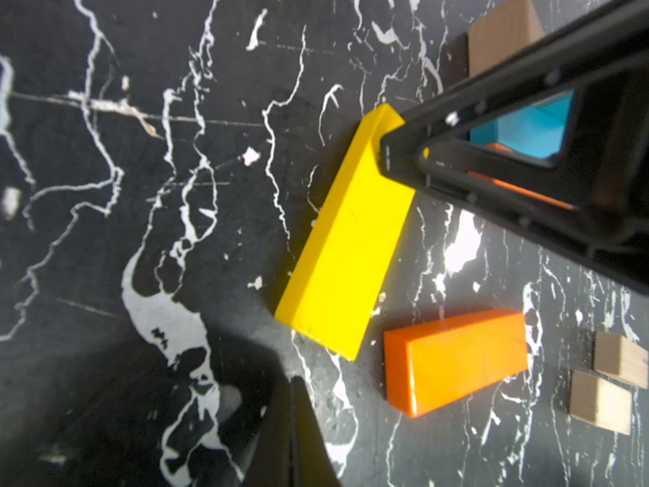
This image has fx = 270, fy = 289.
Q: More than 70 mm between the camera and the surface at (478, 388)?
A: Yes.
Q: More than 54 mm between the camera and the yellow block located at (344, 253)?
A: Yes.
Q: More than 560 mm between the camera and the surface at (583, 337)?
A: No.
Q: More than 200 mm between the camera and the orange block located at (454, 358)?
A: No.
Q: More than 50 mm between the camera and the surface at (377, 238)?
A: Yes.
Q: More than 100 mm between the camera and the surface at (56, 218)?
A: No.
